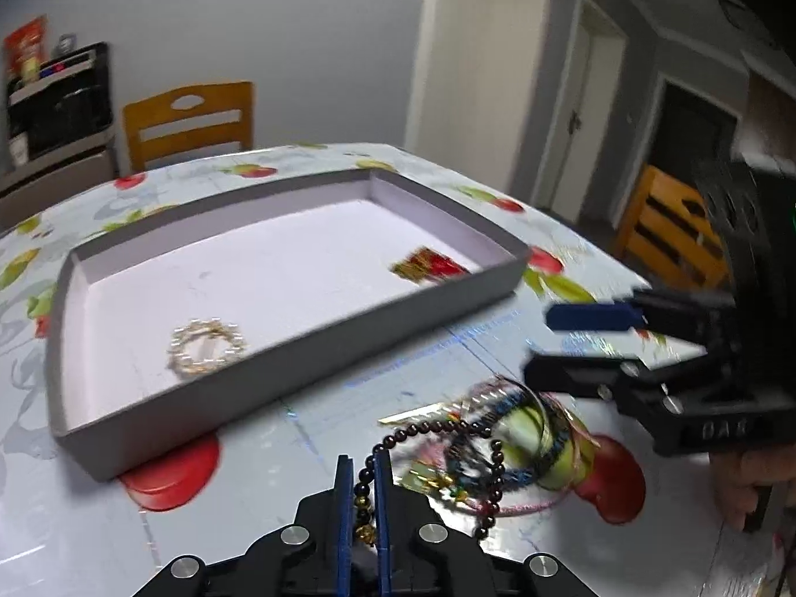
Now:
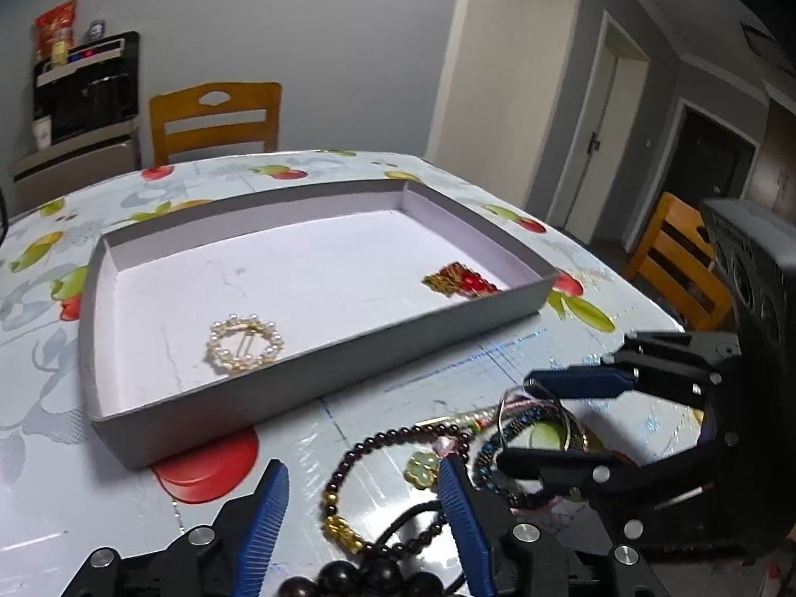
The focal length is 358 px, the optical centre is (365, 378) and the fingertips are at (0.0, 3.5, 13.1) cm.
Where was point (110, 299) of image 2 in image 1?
[80, 314]
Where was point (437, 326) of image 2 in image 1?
[403, 314]
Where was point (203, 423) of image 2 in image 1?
[161, 431]
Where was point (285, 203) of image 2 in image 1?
[251, 202]
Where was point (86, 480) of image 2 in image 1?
[60, 494]
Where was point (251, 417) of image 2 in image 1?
[212, 421]
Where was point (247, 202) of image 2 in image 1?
[213, 204]
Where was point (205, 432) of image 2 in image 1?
[168, 439]
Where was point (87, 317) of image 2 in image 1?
[54, 335]
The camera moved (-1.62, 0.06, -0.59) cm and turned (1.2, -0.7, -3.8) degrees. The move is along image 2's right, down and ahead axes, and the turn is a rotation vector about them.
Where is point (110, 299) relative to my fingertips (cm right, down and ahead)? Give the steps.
In image 1: (80, 314)
Lens distortion: too large to triangulate
Estimated depth ≈ 19.4 cm
Right of the camera ≈ -17.4 cm
Down from the camera ≈ -5.4 cm
Offset = (right, down, depth) − fingertips = (-17.4, -5.4, 19.4) − (0.0, 3.5, 13.1) = (-17.4, -8.9, 6.3) cm
Would the fingertips close on that exact spot? no
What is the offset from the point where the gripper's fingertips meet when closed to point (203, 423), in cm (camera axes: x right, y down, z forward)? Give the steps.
In image 1: (161, 431)
Lens distortion: too large to triangulate
Estimated depth ≈ 13.3 cm
Right of the camera ≈ -6.6 cm
Down from the camera ≈ 1.8 cm
Offset = (right, down, depth) − fingertips = (-6.6, 1.8, 13.3) − (0.0, 3.5, 13.1) = (-6.6, -1.7, 0.2) cm
Would the fingertips close on that exact spot? no
